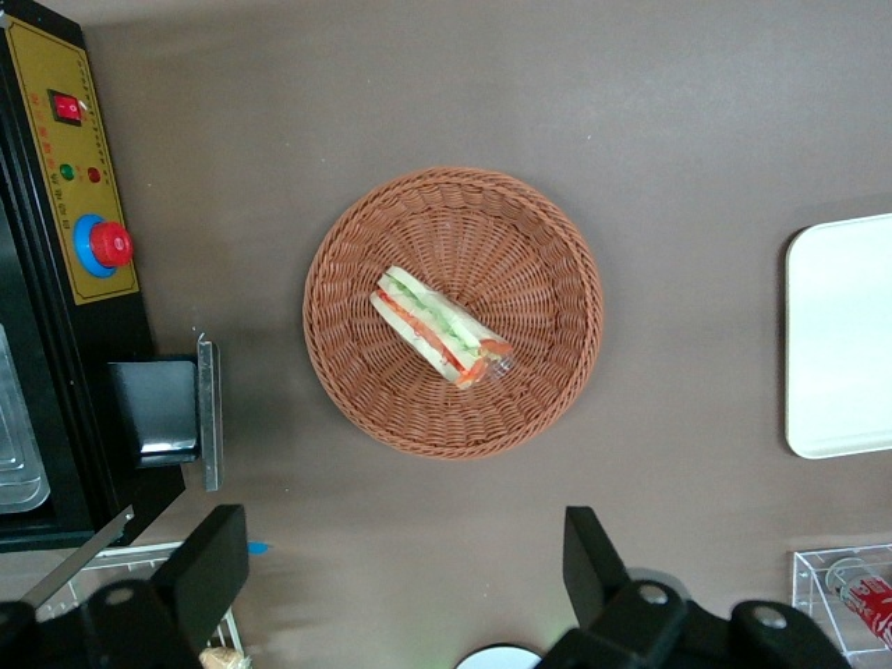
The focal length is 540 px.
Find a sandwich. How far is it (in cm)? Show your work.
Pixel: (438, 326)
Edge pixels: (421, 354), (456, 306)
Size in the image = √((456 - 421)² + (354 - 306)²) = 59 px
Physical size ≈ 5.6 cm
Distance = focal length × physical size / size in the image = 540 × 5.6 / 59 = 51.3 cm
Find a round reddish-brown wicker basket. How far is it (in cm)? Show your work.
Pixel: (531, 237)
Edge pixels: (303, 313), (602, 313)
Size in the image = 602 - 303 = 299 px
Physical size ≈ 29.3 cm
Distance = focal length × physical size / size in the image = 540 × 29.3 / 299 = 52.9 cm
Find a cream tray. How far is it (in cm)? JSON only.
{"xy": [842, 336], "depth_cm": 57.9}
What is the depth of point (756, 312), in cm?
57.7
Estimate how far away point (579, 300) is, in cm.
53.3
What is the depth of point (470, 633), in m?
0.691
